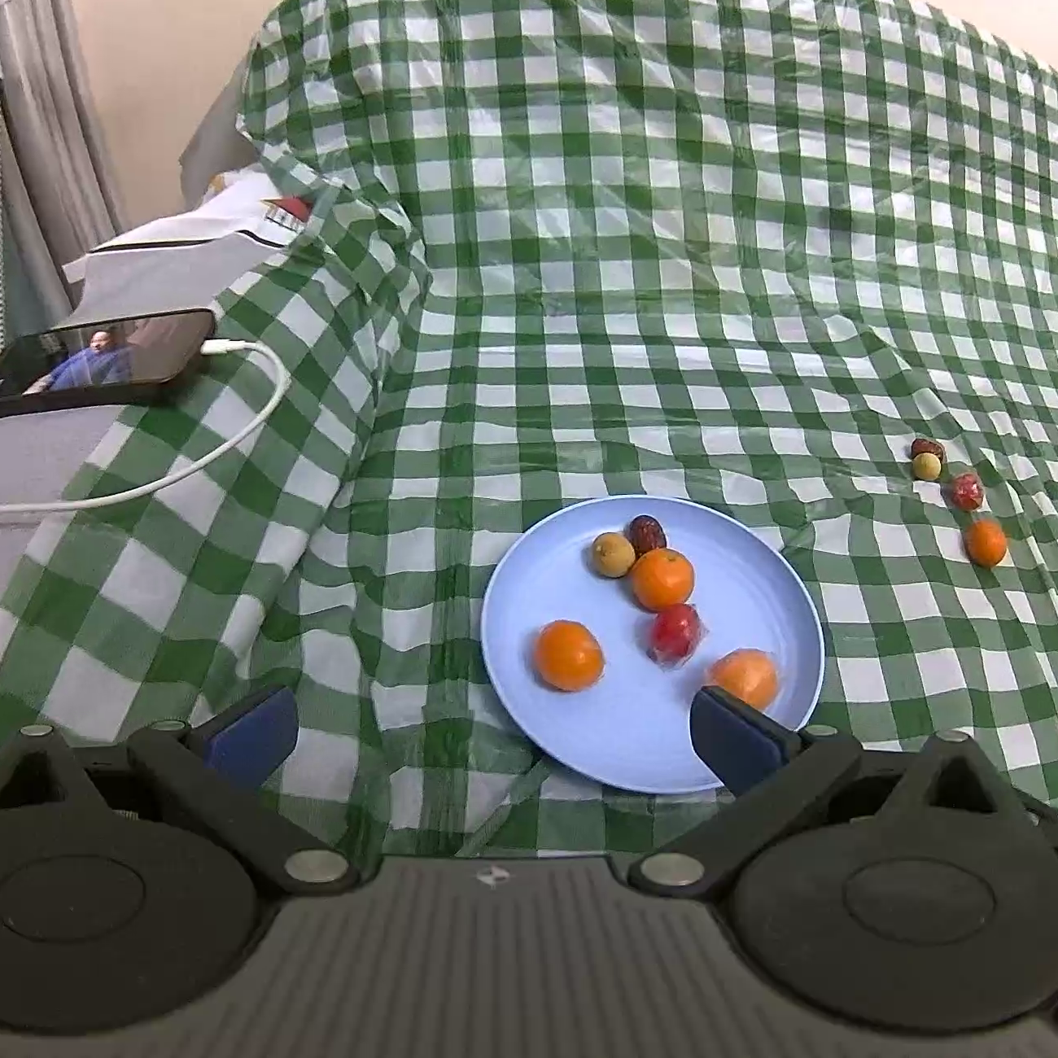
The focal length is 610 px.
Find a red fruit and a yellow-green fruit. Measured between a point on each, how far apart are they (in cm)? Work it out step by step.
Red fruit: at (676, 630), depth ~ 32.1 cm
Yellow-green fruit: at (924, 465), depth ~ 42.0 cm
Gap across the image ~ 29.0 cm
Depth gap = 42.0 - 32.1 = 9.9 cm
Total distance = sqrt(gap across the image**2 + depth gap**2) = sqrt(29.0**2 + 9.9**2) = 30.6 cm
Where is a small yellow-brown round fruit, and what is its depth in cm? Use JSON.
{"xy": [613, 553], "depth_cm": 36.7}
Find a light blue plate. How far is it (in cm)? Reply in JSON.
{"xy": [622, 732], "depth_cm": 30.7}
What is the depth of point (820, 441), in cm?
46.0
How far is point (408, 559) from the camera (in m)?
0.393
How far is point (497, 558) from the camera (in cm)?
38.8
